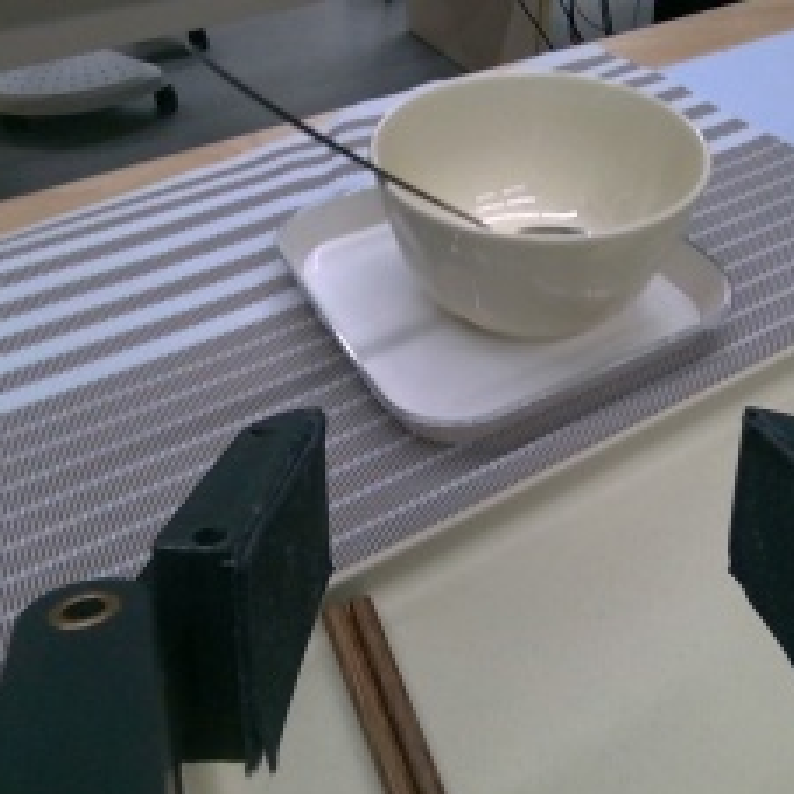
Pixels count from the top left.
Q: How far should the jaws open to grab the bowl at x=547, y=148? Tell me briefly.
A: Looks like 0.102 m.
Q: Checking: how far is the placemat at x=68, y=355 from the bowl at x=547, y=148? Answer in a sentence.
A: It's about 0.212 m.
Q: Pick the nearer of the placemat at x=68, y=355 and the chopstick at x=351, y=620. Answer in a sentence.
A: The chopstick is the nearer one.
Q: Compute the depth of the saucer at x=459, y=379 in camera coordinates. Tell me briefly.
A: About 0.284 m.
